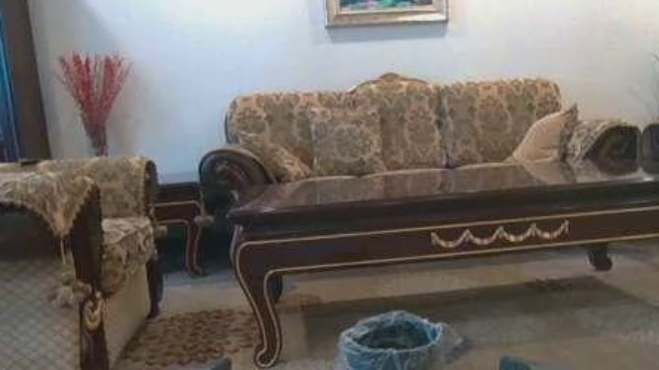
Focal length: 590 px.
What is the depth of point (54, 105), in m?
3.61
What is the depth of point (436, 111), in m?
3.59
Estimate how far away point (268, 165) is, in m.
3.00
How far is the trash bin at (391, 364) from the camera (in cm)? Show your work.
Actual size ≈ 23.2 cm
Opposite edges: (338, 364), (443, 364)
Size in the image = 443 - 338 = 105 px
Depth = focal length * actual size / size in the image = 590 * 23.2 / 105 = 130.4 cm
